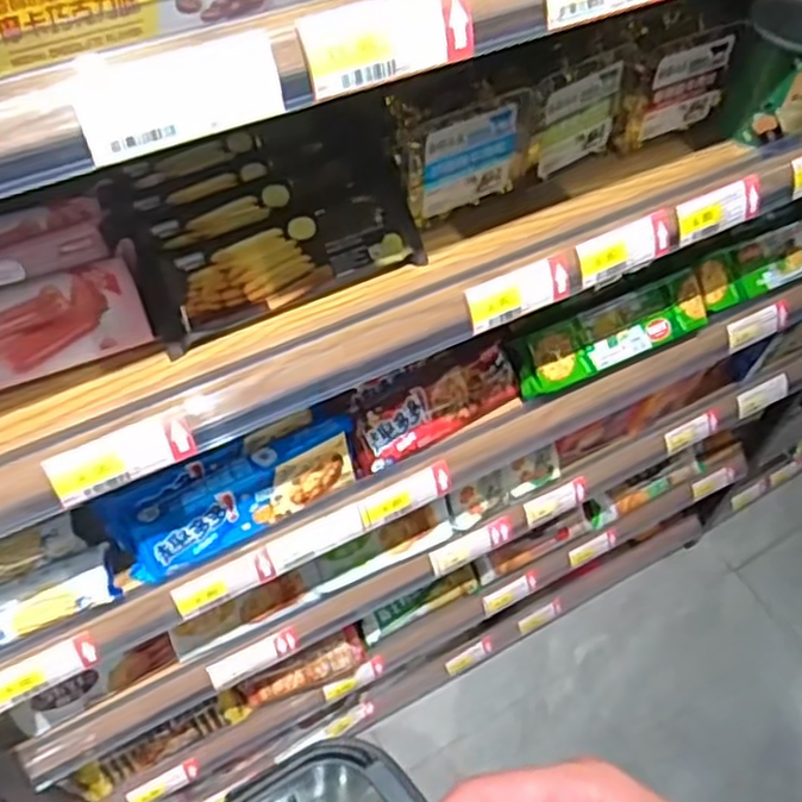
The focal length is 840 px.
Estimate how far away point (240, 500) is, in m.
0.729
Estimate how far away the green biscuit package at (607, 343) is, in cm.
88.3
